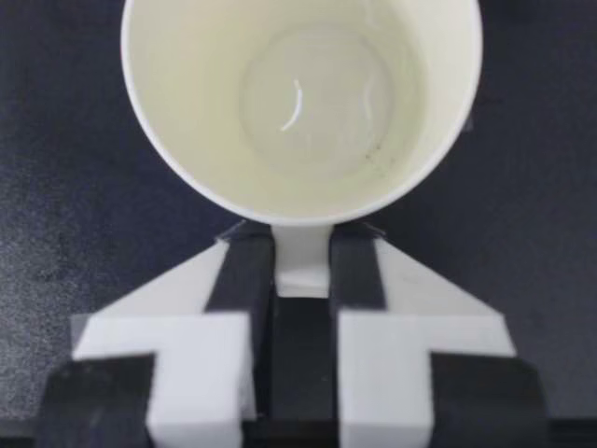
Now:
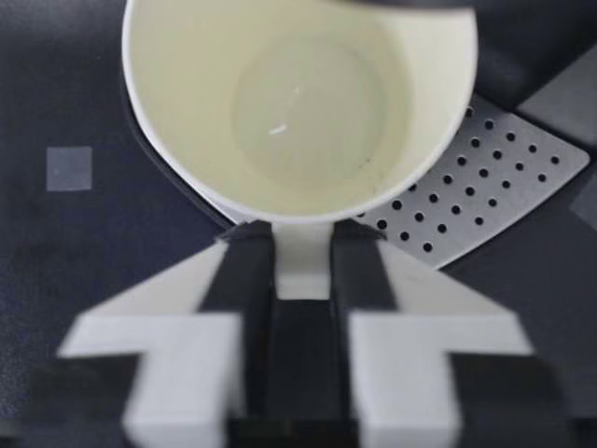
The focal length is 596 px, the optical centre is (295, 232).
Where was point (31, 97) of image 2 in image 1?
out of view
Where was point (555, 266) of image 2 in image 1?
out of view
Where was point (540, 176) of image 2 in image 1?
out of view
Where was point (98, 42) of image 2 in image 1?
out of view
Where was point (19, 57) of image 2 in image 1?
out of view
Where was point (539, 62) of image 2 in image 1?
out of view
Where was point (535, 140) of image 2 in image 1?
out of view
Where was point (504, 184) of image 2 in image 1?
out of view
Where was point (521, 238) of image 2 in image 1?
out of view
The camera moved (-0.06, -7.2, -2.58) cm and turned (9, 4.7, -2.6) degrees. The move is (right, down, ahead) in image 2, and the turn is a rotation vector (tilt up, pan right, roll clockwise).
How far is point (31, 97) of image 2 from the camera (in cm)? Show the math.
Match in image 1: out of view, so can't triangulate
Depth by eye ≈ 25.4 cm
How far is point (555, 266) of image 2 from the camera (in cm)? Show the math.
Match in image 1: out of view, so can't triangulate
Depth by eye ≈ 25.2 cm
